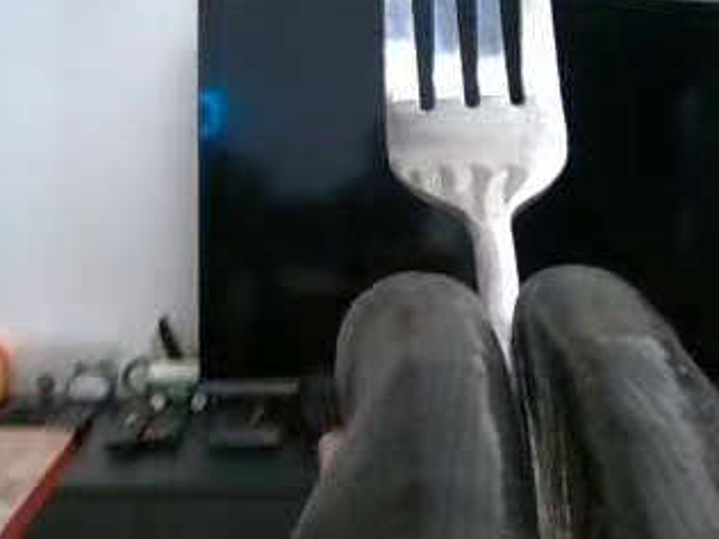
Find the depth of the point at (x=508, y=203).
About 11.7 cm.

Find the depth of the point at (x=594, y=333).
About 7.8 cm.

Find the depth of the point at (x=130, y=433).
About 132.5 cm.

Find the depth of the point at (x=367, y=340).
About 8.8 cm.

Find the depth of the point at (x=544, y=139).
About 12.1 cm.

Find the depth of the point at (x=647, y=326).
About 8.1 cm.

